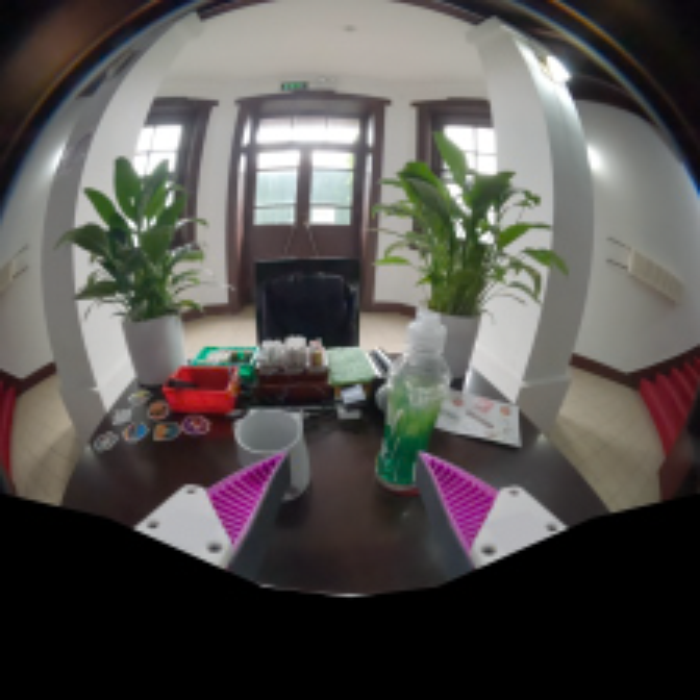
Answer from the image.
The depth of the spot at pixel (198, 539) is 5.7cm.
The picture puts the spot at pixel (529, 529) at a depth of 5.8cm.
Along the camera's viewing axis, the spot at pixel (182, 539) is 5.5cm out.
In this image, the depth of the spot at pixel (167, 520) is roughly 6.1cm.
